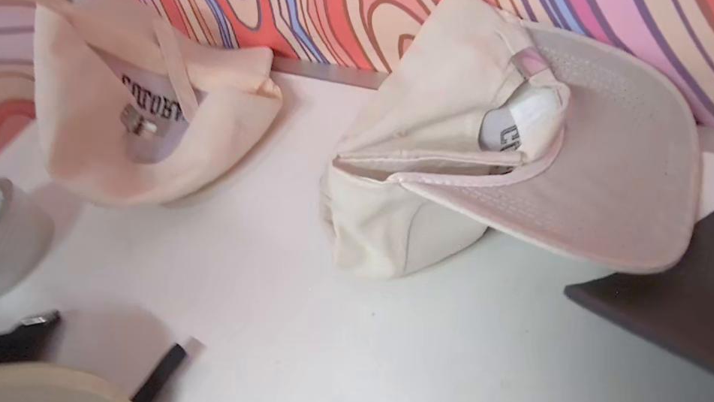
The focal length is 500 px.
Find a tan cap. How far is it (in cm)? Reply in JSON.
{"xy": [527, 164], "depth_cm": 27.9}
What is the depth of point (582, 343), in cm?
25.9
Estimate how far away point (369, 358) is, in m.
0.292
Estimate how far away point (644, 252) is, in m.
0.242
